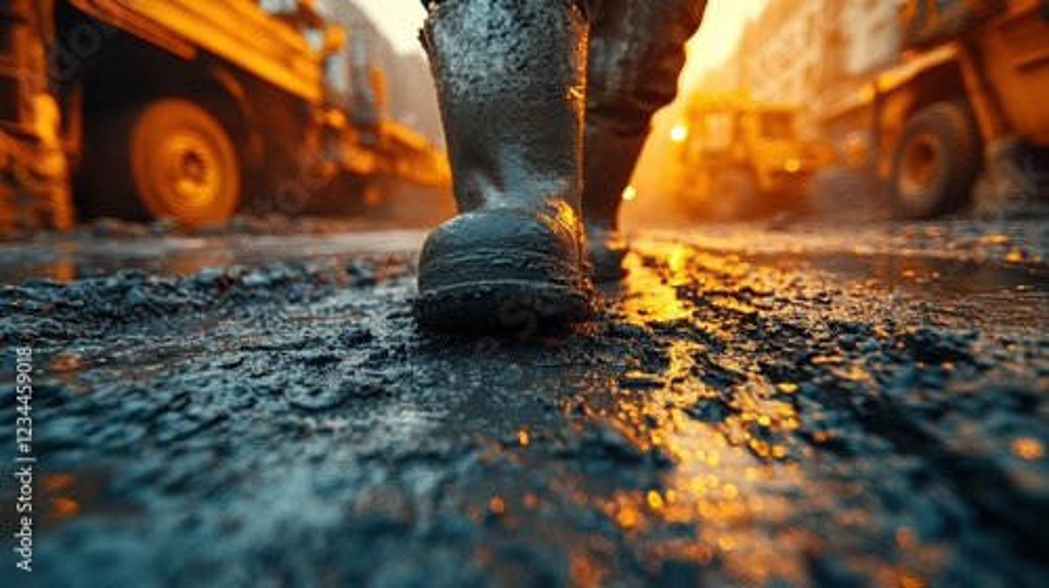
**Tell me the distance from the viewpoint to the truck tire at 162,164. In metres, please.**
Around 4.21 m

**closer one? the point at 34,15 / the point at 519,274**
The point at 519,274

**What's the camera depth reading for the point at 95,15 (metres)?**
Around 3.74 m

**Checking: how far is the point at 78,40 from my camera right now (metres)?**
Around 3.83 m

